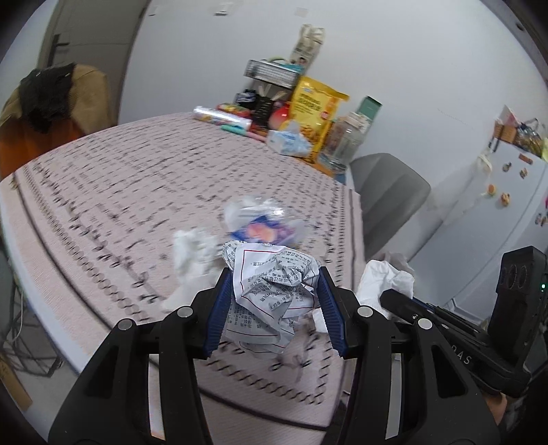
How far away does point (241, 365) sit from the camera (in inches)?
6.66

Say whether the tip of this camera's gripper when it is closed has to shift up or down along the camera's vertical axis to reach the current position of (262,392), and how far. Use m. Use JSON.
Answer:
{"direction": "down", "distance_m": 0.129}

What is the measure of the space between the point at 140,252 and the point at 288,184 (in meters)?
0.376

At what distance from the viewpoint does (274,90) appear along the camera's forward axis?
2.944ft

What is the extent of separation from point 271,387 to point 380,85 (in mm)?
1215

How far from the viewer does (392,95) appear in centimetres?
82.2

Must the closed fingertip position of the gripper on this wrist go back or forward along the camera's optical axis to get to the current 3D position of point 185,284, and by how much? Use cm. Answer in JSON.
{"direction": "forward", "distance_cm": 6.7}

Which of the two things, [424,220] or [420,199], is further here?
[424,220]

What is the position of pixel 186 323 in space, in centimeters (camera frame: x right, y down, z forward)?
(-3.3, 4.0, 6.9)

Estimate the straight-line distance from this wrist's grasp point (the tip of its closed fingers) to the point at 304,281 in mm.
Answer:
20

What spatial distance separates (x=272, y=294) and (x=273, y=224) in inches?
6.47

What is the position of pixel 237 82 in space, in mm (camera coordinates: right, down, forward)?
(-226, -862, 1104)

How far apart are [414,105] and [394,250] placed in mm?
896

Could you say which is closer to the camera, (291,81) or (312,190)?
(312,190)

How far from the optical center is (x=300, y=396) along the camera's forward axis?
0.158 meters

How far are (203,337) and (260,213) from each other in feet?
0.762

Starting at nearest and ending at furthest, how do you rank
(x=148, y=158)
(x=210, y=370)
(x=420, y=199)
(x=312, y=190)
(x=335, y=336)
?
(x=335, y=336) → (x=210, y=370) → (x=148, y=158) → (x=312, y=190) → (x=420, y=199)

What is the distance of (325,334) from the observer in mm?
230

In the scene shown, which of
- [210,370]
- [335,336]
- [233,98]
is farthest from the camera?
[233,98]

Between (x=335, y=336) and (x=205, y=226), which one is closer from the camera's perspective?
(x=335, y=336)

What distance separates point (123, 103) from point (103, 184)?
6.371 ft

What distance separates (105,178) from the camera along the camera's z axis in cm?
27.6

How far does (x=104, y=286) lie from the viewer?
0.163 m

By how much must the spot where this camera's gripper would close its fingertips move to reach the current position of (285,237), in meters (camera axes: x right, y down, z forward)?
(0.016, -0.014, 0.130)

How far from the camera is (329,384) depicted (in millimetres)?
176

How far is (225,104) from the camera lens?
0.698m

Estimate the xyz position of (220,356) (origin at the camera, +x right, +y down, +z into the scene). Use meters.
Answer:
(-0.051, 0.131, 0.168)
